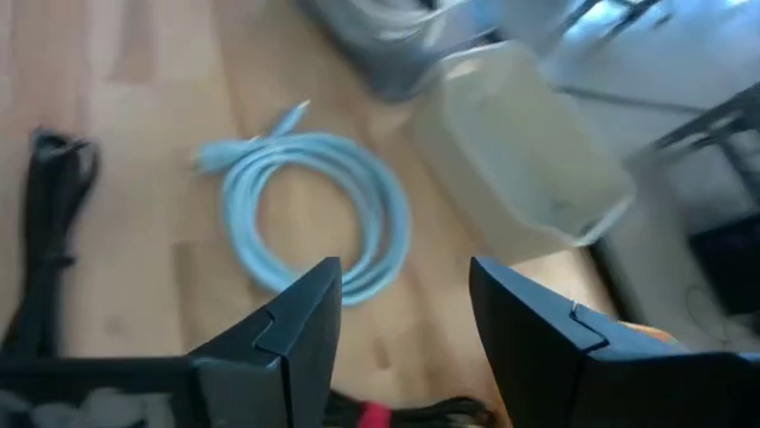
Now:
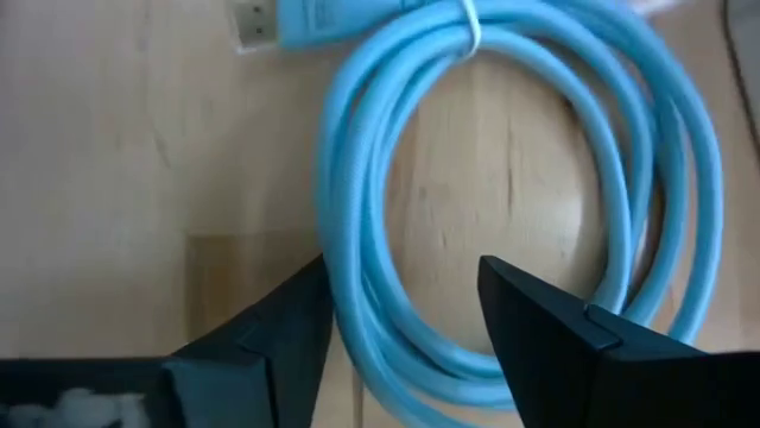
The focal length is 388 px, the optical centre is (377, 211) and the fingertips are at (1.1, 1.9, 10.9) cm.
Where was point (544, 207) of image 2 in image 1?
[330, 221]
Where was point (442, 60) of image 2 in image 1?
[270, 167]
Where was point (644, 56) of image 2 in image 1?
[359, 157]
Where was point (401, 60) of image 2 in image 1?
[251, 168]
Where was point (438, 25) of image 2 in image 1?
[265, 155]
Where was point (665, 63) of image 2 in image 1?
[368, 159]
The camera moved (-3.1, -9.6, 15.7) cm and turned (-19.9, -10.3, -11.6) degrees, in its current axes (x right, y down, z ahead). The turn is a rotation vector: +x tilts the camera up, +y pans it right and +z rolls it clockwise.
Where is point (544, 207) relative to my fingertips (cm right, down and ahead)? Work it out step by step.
Same point in image 1: (330, 221)
Lens distortion: small
With the camera's turn undone = (330, 221) rotated by (19.9, 10.3, 11.6) degrees = (413, 80)
Shift in x = 413 − 544 = -131 px
Pixels from centre = 413 − 377 = 36 px
Depth = (focal length × move right − pixels from centre × move ahead) / shift = (388 × (-3.1) − 36 × 15.7) / (-131) = (-1202.8 − 565.2) / (-131) = -1768 / (-131) = 13.5 cm
Right of the camera = (x − centre x) × depth / focal length = (544 − 377) × 13.5 / 388 = 5.8 cm
Down from the camera = (y − centre y) × depth / focal length = (207 − 211) × 13.5 / 388 = -0.1 cm
From the fingertips = (right, down, depth) − fingertips = (5.8, -0.1, 13.5) − (1.1, 1.9, 10.9) = (4.7, -2.0, 2.6) cm
Would the fingertips close on that exact spot? no
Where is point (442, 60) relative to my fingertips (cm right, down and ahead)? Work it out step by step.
Same point in image 1: (270, 167)
Lens distortion: small
With the camera's turn undone = (270, 167) rotated by (19.9, 10.3, 11.6) degrees = (361, 7)
Shift in x = 361 − 442 = -81 px
Pixels from centre = 361 − 377 = -16 px
Depth = (focal length × move right − pixels from centre × move ahead) / shift = (388 × (-3.1) − (-16) × 15.7) / (-81) = (-1202.8 − (-251.2)) / (-81) = -951.6 / (-81) = 11.7 cm
Right of the camera = (x − centre x) × depth / focal length = (442 − 377) × 11.7 / 388 = 2.0 cm
Down from the camera = (y − centre y) × depth / focal length = (60 − 211) × 11.7 / 388 = -4.6 cm
From the fingertips = (right, down, depth) − fingertips = (2.0, -4.6, 11.7) − (1.1, 1.9, 10.9) = (0.9, -6.5, 0.8) cm
Would the fingertips close on that exact spot? no
